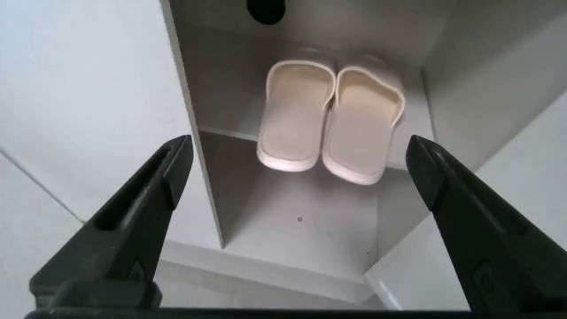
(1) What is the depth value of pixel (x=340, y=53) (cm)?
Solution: 46.7 centimetres
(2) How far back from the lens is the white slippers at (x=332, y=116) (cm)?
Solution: 35.7 centimetres
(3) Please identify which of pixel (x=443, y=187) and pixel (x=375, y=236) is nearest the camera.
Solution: Pixel (x=443, y=187)
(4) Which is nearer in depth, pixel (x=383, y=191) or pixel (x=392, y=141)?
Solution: Pixel (x=392, y=141)
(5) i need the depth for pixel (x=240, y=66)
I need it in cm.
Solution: 41.5 centimetres
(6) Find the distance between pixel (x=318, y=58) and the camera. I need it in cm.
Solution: 37.3 centimetres
